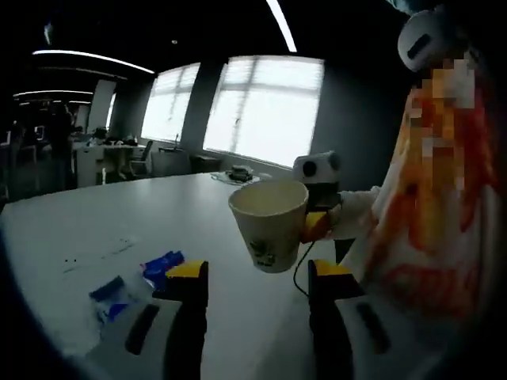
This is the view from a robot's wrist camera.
Is the claim 'the blue packet at x=155, y=268 is not on the left side of the photo' correct?
no

To keep the blue packet at x=155, y=268 in view, which half of the photo should you cover, the left or right?
right

In a depth map where nearer surfaces are rendered brighter, which of the blue packet at x=155, y=268 or the paper cup would appear darker?
the blue packet

If you rotated this photo by 180 degrees, would the blue packet at x=155, y=268 be the lower of the two, compared with the paper cup?
no

